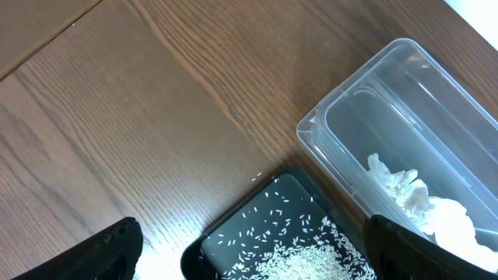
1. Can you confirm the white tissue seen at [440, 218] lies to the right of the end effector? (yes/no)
yes
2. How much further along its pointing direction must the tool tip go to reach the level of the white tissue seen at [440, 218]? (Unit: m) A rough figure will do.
0.16 metres
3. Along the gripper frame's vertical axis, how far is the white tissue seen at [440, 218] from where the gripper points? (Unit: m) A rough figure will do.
0.14 metres down
